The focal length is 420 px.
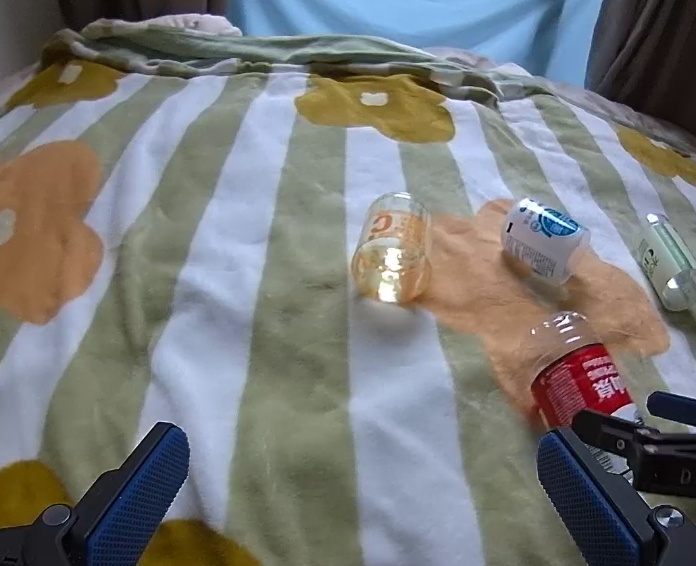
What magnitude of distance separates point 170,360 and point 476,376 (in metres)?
0.21

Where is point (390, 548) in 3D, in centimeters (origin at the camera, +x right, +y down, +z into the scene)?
(2.2, 13.9, 18.7)

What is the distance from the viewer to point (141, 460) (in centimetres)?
8.9

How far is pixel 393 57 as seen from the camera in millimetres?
671

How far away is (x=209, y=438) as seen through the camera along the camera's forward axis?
0.734ft

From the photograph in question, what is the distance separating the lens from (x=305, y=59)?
0.67 meters

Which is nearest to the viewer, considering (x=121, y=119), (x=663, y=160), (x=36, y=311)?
(x=36, y=311)

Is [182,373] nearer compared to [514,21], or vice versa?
[182,373]

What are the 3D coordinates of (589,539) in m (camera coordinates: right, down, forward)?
(0.056, 0.058, 0.071)

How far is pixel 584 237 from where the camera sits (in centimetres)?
33.5

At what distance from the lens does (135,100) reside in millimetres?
520

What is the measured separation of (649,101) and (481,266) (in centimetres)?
111.8

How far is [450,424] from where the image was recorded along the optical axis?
248mm

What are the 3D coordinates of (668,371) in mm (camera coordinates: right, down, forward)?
(290, 75, 289)

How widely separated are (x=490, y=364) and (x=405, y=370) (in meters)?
0.07

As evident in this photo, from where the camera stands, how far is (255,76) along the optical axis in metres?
0.64

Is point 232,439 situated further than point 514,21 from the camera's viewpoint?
No

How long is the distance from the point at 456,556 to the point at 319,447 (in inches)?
3.95

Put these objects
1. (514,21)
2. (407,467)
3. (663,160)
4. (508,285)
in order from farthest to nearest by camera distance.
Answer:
(514,21) → (663,160) → (508,285) → (407,467)

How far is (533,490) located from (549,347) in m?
0.10

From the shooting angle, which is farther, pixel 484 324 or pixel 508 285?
pixel 508 285

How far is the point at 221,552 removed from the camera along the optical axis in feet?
0.56

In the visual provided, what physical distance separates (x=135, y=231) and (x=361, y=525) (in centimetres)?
31.7
